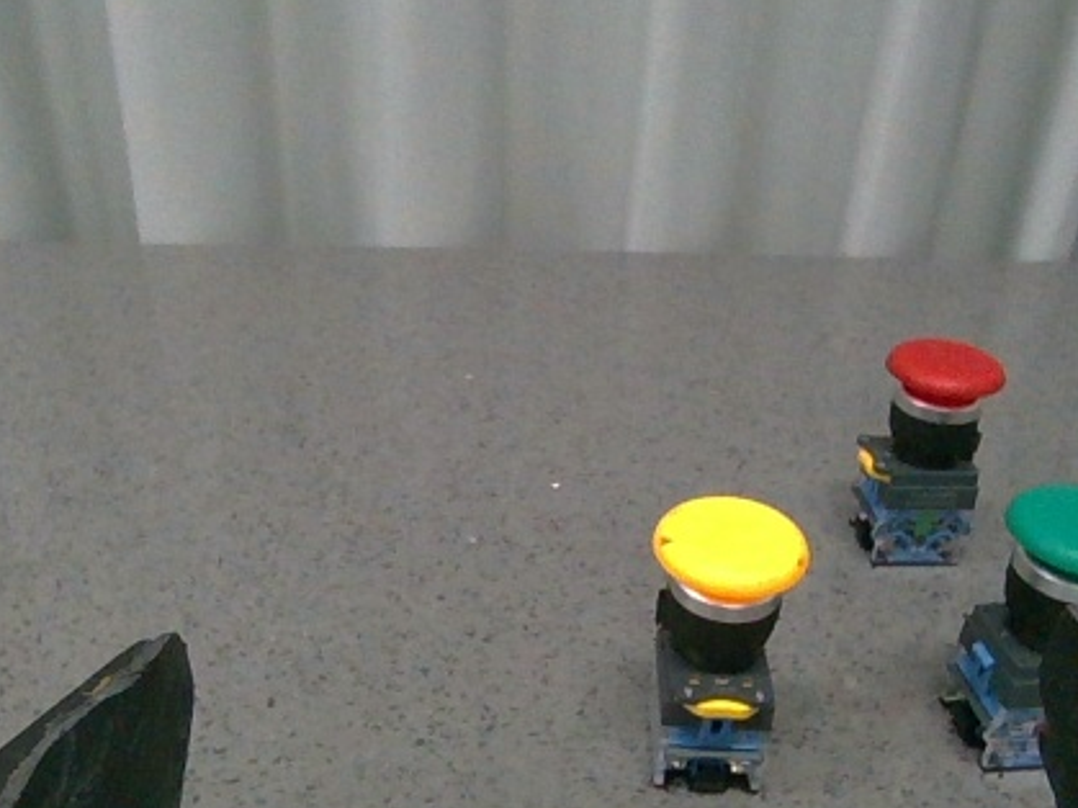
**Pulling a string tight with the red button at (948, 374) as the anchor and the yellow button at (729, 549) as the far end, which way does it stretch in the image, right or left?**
left

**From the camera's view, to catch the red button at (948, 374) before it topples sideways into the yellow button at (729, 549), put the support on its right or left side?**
left

